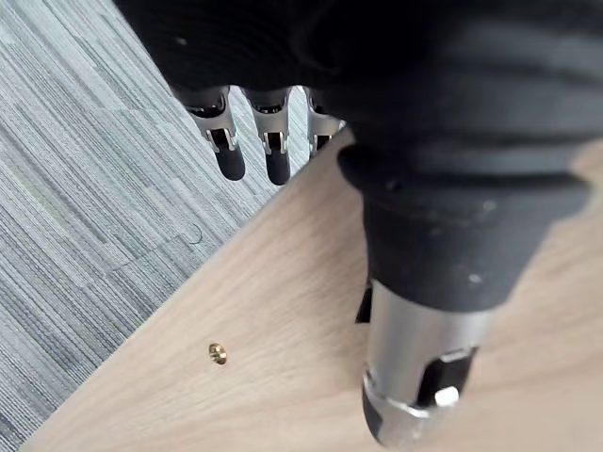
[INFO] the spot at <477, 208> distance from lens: 4.7 centimeters
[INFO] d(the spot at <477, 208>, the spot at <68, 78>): 130.3 centimeters
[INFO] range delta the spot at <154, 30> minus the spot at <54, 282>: -54.8 centimeters
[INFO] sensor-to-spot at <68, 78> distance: 92.8 centimeters
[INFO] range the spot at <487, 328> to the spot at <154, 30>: 9.7 centimeters
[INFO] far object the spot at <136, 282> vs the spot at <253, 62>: The spot at <136, 282>
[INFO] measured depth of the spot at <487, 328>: 5.8 centimeters
